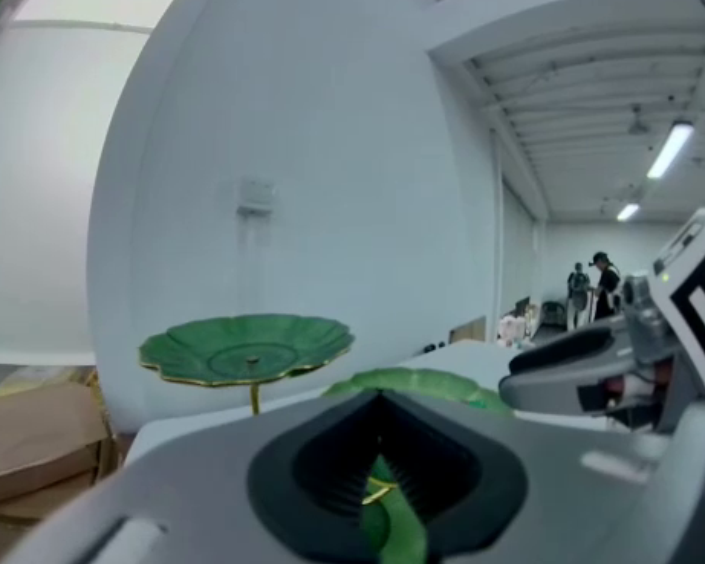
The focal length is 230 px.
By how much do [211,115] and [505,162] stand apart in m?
2.92

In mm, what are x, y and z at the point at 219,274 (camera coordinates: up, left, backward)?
(16, 312, -505)

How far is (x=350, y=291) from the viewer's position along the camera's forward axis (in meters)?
0.75

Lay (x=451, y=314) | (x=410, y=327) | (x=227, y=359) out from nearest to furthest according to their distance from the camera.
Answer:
(x=227, y=359)
(x=410, y=327)
(x=451, y=314)

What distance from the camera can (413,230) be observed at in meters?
0.95

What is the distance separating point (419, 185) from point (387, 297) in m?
0.53

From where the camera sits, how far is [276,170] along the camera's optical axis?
0.57 metres

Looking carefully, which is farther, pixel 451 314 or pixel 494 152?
pixel 494 152

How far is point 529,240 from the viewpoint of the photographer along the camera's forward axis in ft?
11.91

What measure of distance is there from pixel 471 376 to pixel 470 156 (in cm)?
143.6

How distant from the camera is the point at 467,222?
1.32m

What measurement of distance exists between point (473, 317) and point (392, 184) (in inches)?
43.98

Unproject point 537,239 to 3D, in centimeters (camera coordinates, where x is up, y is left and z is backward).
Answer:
(91.4, -398.5, -403.6)

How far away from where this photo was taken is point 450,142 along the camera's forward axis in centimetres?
114.5

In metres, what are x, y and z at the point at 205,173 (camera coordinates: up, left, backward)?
(0.246, 0.343, -0.458)

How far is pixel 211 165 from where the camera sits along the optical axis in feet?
1.52

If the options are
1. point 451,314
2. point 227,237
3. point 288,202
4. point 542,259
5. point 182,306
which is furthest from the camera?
point 542,259

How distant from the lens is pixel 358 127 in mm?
724

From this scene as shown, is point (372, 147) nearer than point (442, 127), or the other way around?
point (372, 147)

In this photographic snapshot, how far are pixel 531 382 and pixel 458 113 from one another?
5.619 feet

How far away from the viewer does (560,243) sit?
380.8 centimetres

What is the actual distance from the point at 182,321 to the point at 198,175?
330 millimetres

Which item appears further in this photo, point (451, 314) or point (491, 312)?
point (491, 312)
